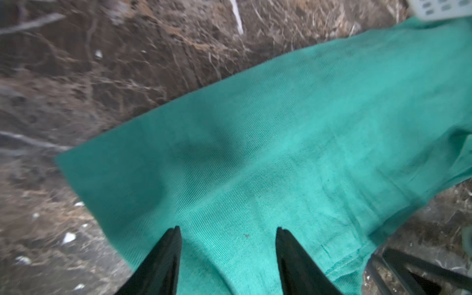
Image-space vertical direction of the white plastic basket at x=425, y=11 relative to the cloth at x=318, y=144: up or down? up
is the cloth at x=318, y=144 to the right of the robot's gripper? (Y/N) Y
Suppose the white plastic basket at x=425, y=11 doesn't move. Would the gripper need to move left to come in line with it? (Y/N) N
